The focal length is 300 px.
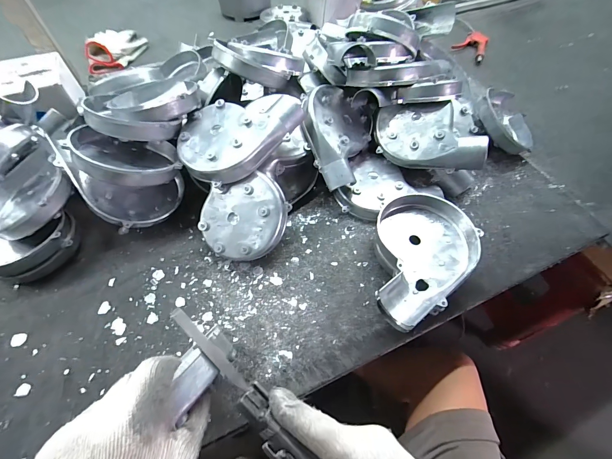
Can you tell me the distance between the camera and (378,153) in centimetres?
57.9

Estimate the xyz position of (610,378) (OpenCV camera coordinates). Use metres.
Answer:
(0.825, 0.403, 0.810)

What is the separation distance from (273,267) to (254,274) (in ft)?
0.106

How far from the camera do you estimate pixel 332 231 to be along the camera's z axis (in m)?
0.529

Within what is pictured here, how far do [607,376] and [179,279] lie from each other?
1.127m

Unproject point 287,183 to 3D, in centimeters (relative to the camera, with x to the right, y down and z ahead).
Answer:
(-3.5, -8.6, 55.6)

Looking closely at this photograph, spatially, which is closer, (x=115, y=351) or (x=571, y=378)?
(x=115, y=351)

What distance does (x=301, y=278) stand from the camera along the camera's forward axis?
0.483 m

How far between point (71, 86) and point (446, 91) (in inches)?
28.34

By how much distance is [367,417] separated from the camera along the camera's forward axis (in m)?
0.837

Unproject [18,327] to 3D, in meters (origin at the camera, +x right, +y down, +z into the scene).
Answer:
(-0.404, 0.139, 0.421)

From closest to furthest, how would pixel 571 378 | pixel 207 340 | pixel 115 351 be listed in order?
pixel 207 340, pixel 115 351, pixel 571 378

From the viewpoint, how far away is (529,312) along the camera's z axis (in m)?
0.866

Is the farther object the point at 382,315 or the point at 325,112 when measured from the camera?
the point at 325,112

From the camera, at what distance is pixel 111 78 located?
510mm

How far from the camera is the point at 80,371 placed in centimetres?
40.1

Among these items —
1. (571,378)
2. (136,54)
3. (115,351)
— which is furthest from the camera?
(571,378)

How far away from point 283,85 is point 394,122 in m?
0.211

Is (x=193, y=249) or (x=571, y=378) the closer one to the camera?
(x=193, y=249)

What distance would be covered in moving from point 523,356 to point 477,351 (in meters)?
0.139

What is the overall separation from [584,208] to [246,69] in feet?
2.078

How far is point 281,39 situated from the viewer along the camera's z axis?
27.60 inches

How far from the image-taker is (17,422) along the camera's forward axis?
1.206 feet
